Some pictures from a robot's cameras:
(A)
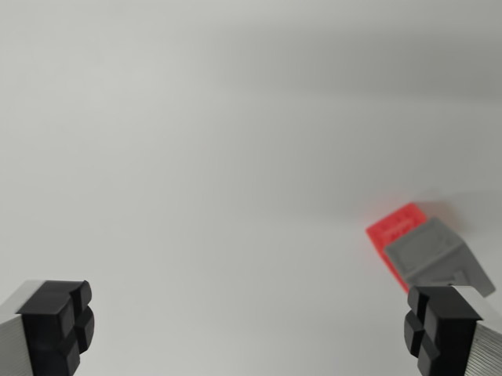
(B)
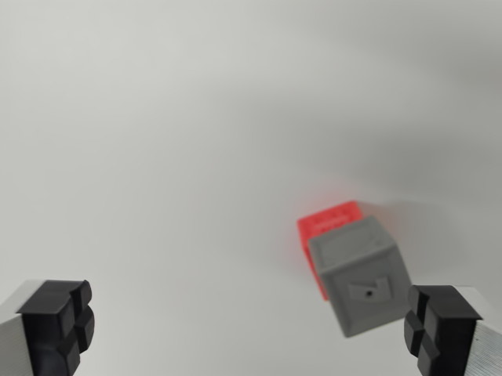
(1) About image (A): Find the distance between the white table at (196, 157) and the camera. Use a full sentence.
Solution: The depth of the white table at (196, 157) is 393 mm.
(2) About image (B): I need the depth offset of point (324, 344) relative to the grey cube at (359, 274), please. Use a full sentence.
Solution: The difference in camera distance, point (324, 344) minus the grey cube at (359, 274), is 144 mm.
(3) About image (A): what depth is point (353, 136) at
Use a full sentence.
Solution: The distance from the camera to point (353, 136) is 382 mm.
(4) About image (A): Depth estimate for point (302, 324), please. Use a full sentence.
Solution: The camera's distance to point (302, 324) comes out to 457 mm.
